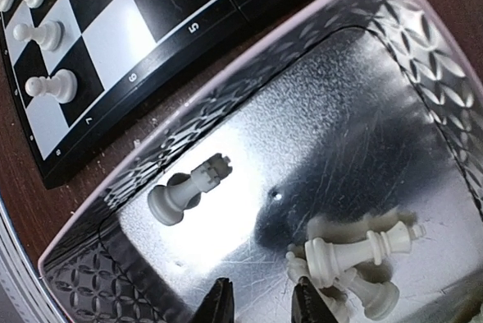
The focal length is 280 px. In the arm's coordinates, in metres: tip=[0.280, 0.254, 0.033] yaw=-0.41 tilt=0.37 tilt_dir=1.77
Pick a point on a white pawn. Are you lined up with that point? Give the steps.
White pawn: at (61, 86)
Going straight down, the gripper lands at: (272, 261)
Offset right in the image ≈ -0.089 m
Offset up in the image ≈ 0.078 m
Image right, in the arm's axes = (cos(yaw), sin(yaw)) = (cos(-0.41), sin(-0.41)) = (0.917, -0.399)
Image up, in the arm's axes = (-sin(yaw), cos(yaw)) = (0.399, 0.917)
Move = offset right · image right + offset up · image up = -0.089 · (0.917, -0.399) + 0.078 · (0.399, 0.917) = (-0.050, 0.107) m
Goal = tip + move = (0.280, 0.254) + (-0.050, 0.107) = (0.230, 0.361) m
Distance to move = √((-0.050)² + 0.107²) = 0.118 m
Lined up (within 0.02 m)? 0.118 ≥ 0.02, so no
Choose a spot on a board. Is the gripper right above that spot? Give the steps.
Board: at (139, 11)
Going straight down, the gripper lands at: (272, 261)
Offset right in the image ≈ -0.048 m
Offset up in the image ≈ 0.105 m
Image right, in the arm's axes = (cos(yaw), sin(yaw)) = (cos(-0.41), sin(-0.41)) = (0.917, -0.399)
Image up, in the arm's axes = (-sin(yaw), cos(yaw)) = (0.399, 0.917)
Move = offset right · image right + offset up · image up = -0.048 · (0.917, -0.399) + 0.105 · (0.399, 0.917) = (-0.002, 0.115) m
Goal = tip + move = (0.280, 0.254) + (-0.002, 0.115) = (0.278, 0.369) m
Distance to move = √((-0.002)² + 0.115²) = 0.115 m
Lined up (within 0.02 m)? 0.115 ≥ 0.02, so no
